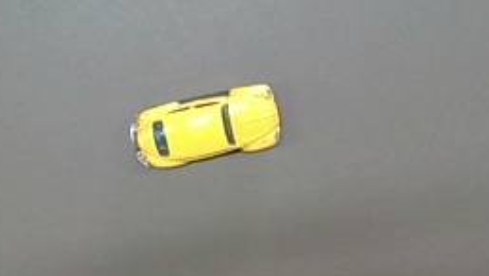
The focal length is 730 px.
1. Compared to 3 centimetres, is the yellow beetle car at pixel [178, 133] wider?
Yes.
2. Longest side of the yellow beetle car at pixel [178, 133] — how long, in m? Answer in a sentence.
In the real world, the longest dimension of the yellow beetle car at pixel [178, 133] is about 0.109 metres.
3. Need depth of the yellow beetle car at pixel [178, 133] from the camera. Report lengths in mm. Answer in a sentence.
The distance from the camera to the yellow beetle car at pixel [178, 133] is 530 millimetres.
